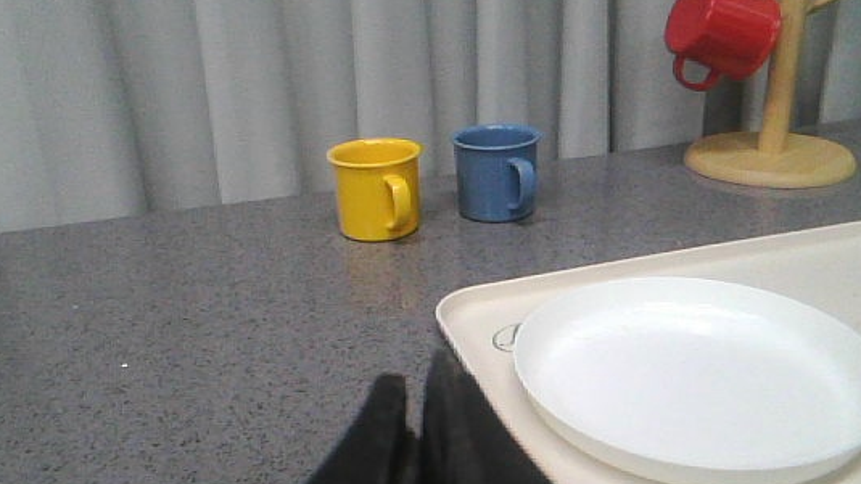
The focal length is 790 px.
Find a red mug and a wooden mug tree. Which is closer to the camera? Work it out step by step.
Red mug: at (723, 28), depth ≈ 67.1 cm
Wooden mug tree: at (773, 156), depth ≈ 75.6 cm
Depths: 67.1 < 75.6
Answer: red mug
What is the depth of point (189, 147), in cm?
74.0
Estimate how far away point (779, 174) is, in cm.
70.8
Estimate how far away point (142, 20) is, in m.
0.692
